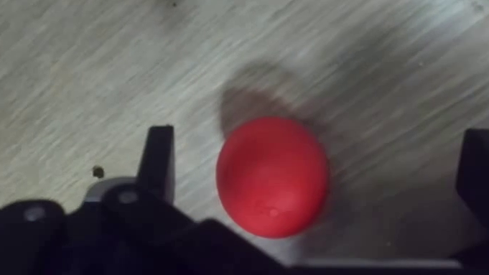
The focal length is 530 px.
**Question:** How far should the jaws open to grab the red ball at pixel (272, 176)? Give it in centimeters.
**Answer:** 3.8 cm

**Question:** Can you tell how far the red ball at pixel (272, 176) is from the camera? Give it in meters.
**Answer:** 0.168 m

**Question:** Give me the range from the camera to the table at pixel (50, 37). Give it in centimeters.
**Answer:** 19.4 cm

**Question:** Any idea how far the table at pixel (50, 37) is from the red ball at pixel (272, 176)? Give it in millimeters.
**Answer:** 96 mm

